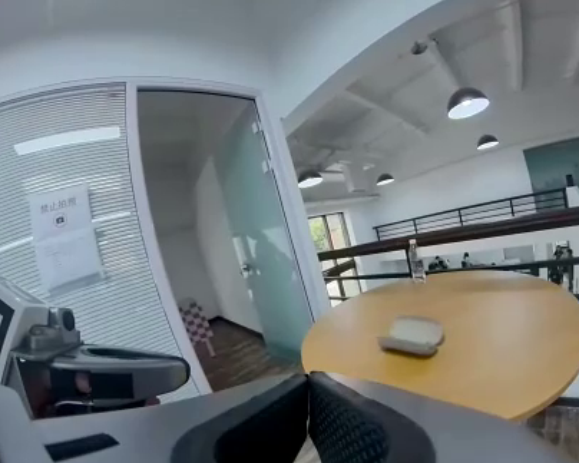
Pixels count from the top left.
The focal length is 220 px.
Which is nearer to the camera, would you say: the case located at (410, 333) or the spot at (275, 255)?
The case located at (410, 333).
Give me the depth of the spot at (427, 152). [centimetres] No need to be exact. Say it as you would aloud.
Five hundred thirty-six centimetres.
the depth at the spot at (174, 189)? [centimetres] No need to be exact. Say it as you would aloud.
Three hundred seventy-five centimetres.
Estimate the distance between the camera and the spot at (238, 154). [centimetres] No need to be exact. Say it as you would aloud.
One hundred ninety-seven centimetres.
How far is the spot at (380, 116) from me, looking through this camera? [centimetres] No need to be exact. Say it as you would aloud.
Four hundred fifty-two centimetres.
